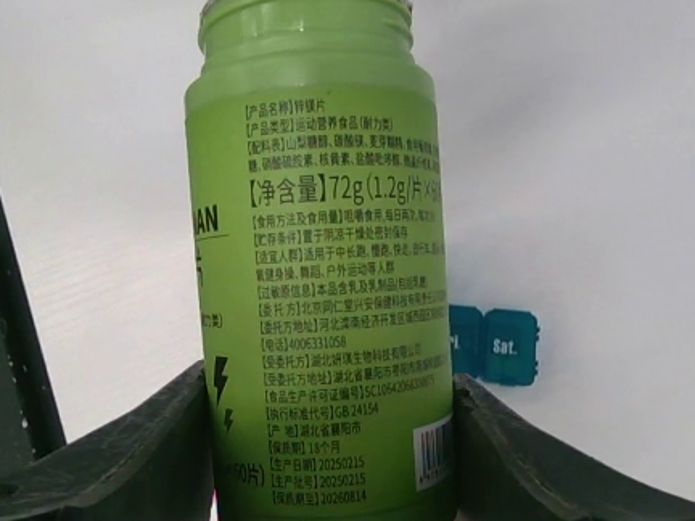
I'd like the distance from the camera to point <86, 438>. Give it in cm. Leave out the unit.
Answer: 9.7
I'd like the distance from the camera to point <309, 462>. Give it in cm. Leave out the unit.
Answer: 10.4
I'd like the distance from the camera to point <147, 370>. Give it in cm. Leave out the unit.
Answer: 35.7
